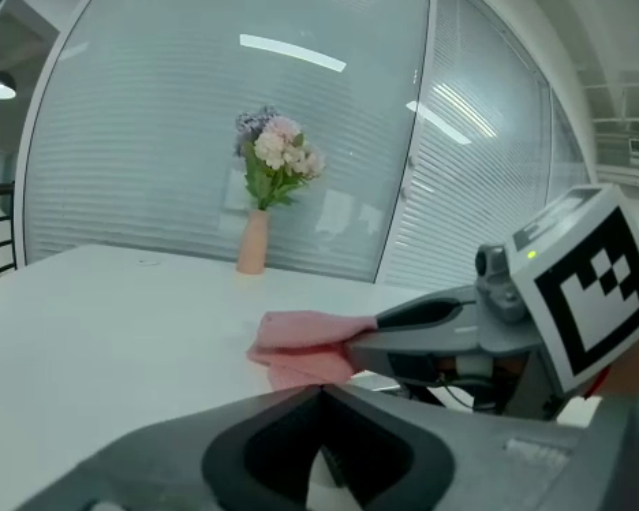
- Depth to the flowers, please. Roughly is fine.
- 284 millimeters
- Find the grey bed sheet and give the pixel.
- I can't spot any grey bed sheet.
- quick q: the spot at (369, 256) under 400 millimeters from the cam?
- No
